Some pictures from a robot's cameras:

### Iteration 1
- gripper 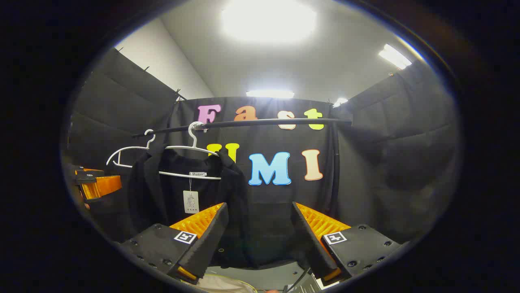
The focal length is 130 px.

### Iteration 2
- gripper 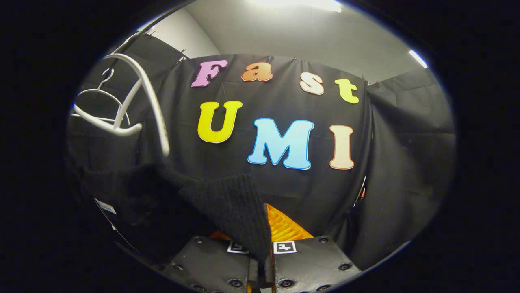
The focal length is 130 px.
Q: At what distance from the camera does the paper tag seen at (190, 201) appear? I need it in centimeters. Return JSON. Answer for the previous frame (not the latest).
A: {"estimate_cm": 34.5}
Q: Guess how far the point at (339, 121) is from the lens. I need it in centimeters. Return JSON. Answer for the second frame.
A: {"estimate_cm": 67.1}
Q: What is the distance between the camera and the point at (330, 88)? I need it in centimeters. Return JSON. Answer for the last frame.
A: {"estimate_cm": 72.7}
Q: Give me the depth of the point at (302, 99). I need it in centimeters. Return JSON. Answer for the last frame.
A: {"estimate_cm": 72.6}
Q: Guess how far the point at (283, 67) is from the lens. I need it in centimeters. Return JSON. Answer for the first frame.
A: {"estimate_cm": 208.1}
